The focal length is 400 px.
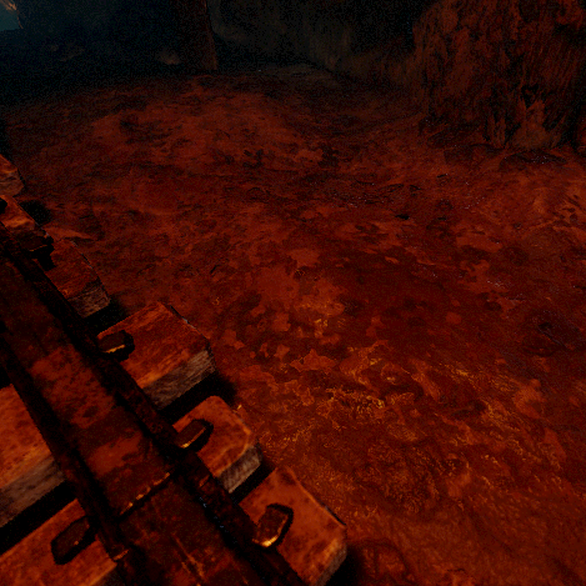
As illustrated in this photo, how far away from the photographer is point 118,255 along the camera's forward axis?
5.37 ft

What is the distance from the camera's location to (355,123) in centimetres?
230

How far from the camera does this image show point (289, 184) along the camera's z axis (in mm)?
1862

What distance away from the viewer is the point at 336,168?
6.75 ft

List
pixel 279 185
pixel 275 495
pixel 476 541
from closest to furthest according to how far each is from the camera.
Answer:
1. pixel 275 495
2. pixel 476 541
3. pixel 279 185

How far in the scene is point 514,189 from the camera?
142cm

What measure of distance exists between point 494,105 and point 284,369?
139cm

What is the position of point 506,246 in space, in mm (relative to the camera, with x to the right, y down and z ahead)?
(714, -155, 1274)

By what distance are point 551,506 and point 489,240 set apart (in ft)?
2.72

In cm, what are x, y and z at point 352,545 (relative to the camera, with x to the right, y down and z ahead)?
(12, 48, 76)

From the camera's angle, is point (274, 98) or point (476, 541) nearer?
point (476, 541)

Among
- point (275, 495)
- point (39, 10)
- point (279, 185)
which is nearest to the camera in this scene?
point (275, 495)

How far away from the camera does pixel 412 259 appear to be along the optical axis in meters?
1.30

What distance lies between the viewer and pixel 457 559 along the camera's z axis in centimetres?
70

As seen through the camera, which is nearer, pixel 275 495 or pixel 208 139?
pixel 275 495

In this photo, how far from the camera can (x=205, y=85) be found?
266 cm

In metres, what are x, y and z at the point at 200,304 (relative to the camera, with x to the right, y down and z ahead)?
(-0.30, 0.04, 1.33)

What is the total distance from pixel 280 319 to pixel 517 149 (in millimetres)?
1199

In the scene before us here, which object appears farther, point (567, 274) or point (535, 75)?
point (535, 75)

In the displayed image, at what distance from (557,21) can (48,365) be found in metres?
1.72

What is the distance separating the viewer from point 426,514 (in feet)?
2.53

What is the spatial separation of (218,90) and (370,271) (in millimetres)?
1985

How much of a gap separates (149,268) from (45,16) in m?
5.41
